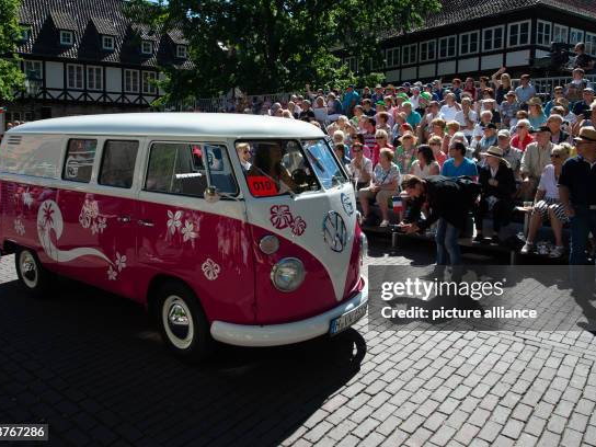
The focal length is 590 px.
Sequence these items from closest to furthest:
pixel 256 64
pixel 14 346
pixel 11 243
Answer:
pixel 14 346, pixel 11 243, pixel 256 64

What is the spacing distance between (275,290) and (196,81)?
28925 mm

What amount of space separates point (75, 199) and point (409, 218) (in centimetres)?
433

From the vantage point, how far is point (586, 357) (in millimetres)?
5831

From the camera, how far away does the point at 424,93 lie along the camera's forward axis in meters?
16.1

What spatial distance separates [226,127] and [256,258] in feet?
4.17

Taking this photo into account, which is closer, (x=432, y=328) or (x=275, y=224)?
(x=275, y=224)

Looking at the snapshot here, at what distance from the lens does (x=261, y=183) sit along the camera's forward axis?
5362 millimetres

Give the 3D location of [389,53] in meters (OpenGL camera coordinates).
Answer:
(6.55, 12.20, -42.05)

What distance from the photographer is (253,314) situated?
202 inches

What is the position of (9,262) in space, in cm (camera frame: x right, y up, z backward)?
(-476, -64, -979)

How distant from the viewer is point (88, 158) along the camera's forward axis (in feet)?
21.8

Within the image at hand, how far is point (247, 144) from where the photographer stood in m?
5.47

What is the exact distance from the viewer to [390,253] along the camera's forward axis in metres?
10.2

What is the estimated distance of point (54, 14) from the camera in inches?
1987

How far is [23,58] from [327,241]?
4881 centimetres

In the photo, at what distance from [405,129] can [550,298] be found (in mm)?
6548

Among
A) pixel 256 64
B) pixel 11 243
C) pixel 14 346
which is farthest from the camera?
pixel 256 64

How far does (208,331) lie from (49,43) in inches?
2015

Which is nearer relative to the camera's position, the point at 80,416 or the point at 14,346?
the point at 80,416

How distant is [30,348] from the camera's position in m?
6.07

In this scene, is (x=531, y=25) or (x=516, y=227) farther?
(x=531, y=25)

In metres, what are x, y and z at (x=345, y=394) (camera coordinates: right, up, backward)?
(0.41, -1.48, -5.08)
